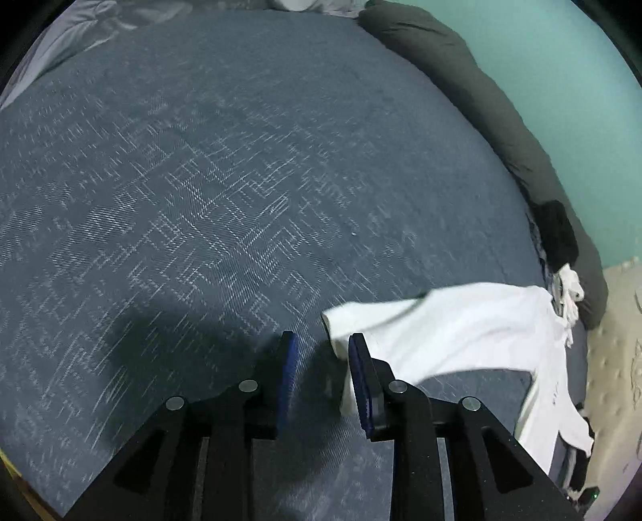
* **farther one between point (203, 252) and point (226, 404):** Point (203, 252).
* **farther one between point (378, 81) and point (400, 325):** Point (378, 81).
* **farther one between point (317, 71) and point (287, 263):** Point (317, 71).
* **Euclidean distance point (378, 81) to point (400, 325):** 15.4 inches.
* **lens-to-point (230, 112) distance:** 6.4 inches.
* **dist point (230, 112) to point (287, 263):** 5.4 inches.
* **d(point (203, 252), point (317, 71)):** 11.2 inches.
